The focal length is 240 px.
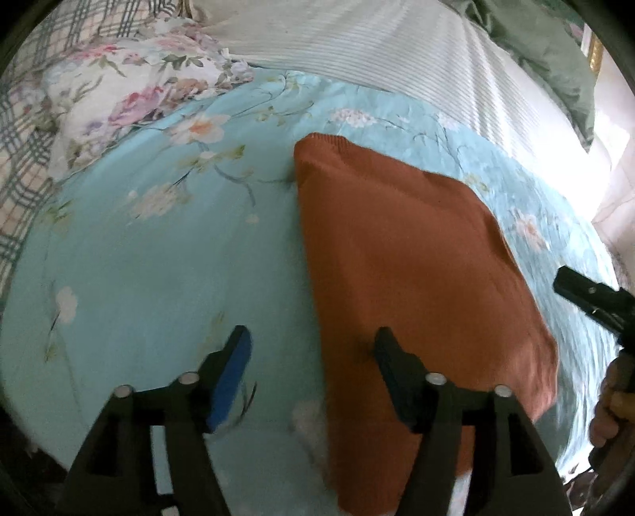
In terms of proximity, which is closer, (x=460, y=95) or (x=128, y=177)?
(x=128, y=177)

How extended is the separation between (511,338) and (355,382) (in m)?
0.146

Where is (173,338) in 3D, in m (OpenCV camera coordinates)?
(-0.093, 0.049, 0.140)

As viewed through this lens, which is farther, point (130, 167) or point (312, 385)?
point (130, 167)

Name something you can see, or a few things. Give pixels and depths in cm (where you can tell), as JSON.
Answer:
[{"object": "floral pillow", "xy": [130, 87]}, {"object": "green pillow", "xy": [556, 59]}, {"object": "white striped pillow", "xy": [396, 50]}, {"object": "folded rust-orange knit garment", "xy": [400, 277], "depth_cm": 15.6}, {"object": "light blue floral bedspread", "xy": [158, 277], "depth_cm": 16.2}]

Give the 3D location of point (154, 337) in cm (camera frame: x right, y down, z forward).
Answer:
(-10.8, 4.9, 13.6)

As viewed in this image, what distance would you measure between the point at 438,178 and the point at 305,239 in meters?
0.193

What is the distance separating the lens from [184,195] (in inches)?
8.38

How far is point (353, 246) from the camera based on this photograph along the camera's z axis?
0.161m

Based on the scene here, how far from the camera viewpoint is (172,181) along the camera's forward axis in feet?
0.723

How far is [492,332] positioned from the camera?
147 millimetres

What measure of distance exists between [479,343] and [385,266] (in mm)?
92

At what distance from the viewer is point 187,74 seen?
0.290 m

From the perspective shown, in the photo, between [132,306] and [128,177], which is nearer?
[132,306]

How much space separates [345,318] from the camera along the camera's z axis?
0.134 metres

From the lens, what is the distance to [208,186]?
224 millimetres

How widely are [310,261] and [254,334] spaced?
0.061m

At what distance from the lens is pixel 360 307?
0.448 ft
